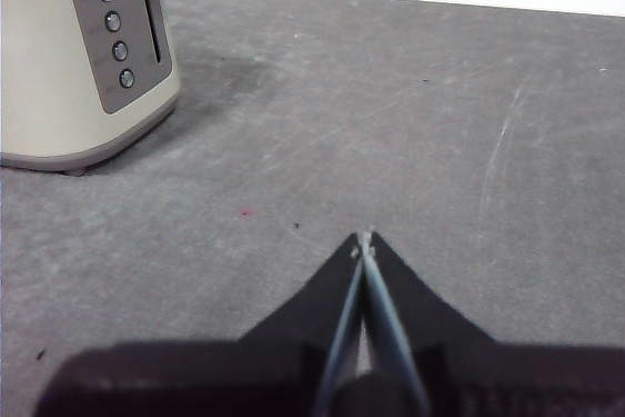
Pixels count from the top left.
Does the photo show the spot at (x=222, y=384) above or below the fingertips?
Below.

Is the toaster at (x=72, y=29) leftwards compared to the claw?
Yep.

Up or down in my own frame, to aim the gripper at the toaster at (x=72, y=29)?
Up.

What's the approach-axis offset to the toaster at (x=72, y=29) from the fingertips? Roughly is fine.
21 cm.

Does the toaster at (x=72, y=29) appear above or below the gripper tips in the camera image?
Above.

